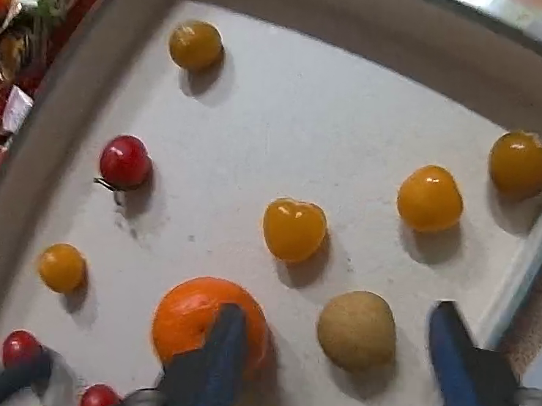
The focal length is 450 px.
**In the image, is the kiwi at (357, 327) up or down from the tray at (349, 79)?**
Down

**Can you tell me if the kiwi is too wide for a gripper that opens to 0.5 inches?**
Yes

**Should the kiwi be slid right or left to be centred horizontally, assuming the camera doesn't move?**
Left

